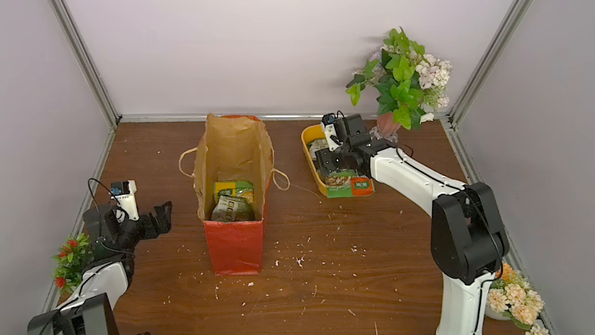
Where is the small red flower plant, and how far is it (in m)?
(74, 255), 0.757 m
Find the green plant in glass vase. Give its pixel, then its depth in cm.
(402, 74), 88.8 cm
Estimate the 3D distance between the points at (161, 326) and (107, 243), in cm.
27.4
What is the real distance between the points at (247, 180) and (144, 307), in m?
0.424
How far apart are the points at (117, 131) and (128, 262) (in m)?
0.696
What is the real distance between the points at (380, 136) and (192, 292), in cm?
72.1
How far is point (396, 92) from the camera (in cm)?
85.9
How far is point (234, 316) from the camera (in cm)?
83.3
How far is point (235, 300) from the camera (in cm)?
85.4
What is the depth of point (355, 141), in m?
0.776
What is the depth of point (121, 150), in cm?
116.9
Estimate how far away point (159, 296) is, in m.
0.868
